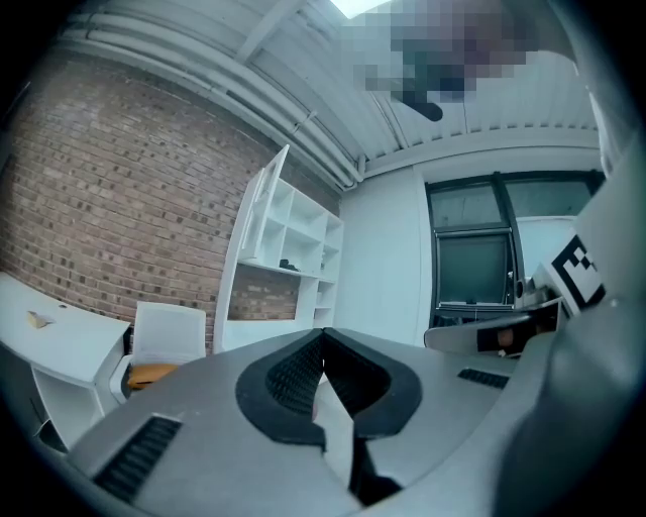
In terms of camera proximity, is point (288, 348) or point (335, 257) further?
point (335, 257)

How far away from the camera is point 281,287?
4.598 ft

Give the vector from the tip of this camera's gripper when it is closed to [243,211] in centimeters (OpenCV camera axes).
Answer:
(-54.9, -36.3, 84.5)

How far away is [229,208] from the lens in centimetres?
105.0

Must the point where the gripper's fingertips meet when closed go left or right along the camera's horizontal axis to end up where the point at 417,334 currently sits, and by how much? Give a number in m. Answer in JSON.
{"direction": "right", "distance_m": 0.873}

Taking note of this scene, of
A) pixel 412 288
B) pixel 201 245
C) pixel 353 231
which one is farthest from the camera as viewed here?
pixel 353 231

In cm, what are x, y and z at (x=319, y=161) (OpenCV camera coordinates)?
(-3.9, -113.6, 163.8)

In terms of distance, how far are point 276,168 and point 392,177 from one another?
169.0 centimetres

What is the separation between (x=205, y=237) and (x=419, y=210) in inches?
79.11

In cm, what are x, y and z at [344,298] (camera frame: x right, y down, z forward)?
(25.8, 49.4, 174.9)

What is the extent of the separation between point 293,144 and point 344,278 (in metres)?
1.611

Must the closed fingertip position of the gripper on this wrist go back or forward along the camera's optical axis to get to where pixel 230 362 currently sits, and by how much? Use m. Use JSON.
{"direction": "back", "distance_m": 0.050}

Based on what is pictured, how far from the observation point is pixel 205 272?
0.908m

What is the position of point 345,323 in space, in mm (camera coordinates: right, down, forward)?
(262, 768, 1648)

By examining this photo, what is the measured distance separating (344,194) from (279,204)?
51.61 inches

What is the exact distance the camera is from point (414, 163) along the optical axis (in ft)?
5.062

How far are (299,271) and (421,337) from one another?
4.324 feet

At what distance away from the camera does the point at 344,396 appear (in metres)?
0.079

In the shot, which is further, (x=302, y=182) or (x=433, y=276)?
(x=302, y=182)

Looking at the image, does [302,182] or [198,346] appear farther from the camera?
[302,182]

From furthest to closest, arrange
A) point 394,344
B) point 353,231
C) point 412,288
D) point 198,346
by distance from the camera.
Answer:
point 353,231 → point 412,288 → point 198,346 → point 394,344

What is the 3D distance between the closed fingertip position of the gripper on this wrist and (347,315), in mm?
1694

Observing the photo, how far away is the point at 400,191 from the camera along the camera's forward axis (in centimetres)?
167.7

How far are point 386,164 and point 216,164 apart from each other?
191.9 cm

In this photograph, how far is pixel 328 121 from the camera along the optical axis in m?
1.426

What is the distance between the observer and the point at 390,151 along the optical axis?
172.9 centimetres

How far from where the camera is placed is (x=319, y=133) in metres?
1.219
